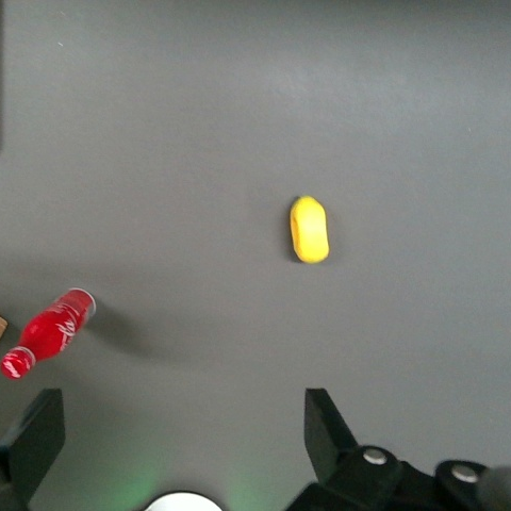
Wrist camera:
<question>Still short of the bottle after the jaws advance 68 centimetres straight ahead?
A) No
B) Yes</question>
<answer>A</answer>
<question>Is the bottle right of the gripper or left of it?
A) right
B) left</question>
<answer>B</answer>
